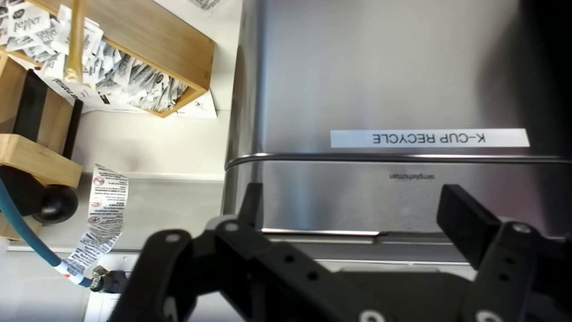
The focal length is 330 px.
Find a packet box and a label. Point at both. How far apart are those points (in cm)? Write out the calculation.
Packet box: pixel (172, 40), depth ≈ 30.5 cm
Label: pixel (429, 138), depth ≈ 20.3 cm
Difference across the image ≈ 21.8 cm
Depth difference = 30.5 - 20.3 = 10.2 cm
Distance = √(difference across the image² + depth difference²) = √(21.8² + 10.2²) = 24.1 cm
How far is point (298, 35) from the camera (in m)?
0.239
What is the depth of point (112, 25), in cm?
26.2
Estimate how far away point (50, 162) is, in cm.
37.3
